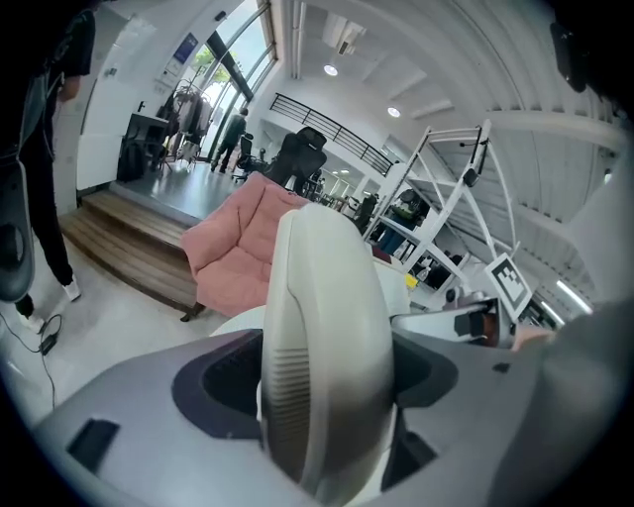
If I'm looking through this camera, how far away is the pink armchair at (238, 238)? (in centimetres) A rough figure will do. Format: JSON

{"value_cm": 83}

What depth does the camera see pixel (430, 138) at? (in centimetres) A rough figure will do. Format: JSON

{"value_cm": 94}

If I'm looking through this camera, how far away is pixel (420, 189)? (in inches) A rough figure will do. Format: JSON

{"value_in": 46}

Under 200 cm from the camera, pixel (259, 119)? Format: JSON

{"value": false}

